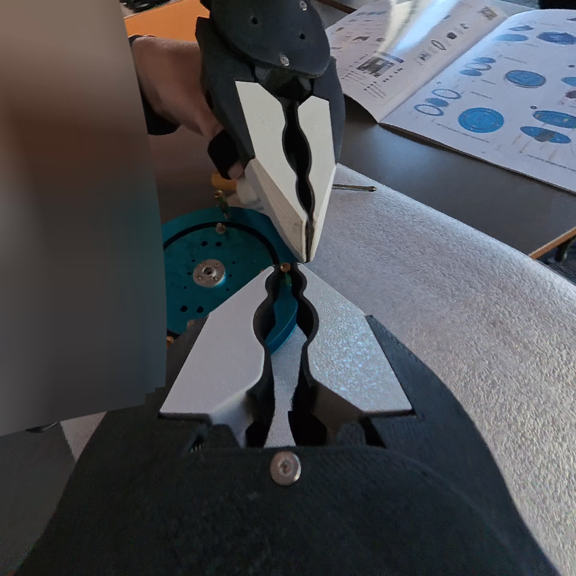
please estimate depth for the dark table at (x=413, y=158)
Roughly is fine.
238 mm
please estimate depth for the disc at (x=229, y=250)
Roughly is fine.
171 mm
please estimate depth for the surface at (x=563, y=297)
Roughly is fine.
155 mm
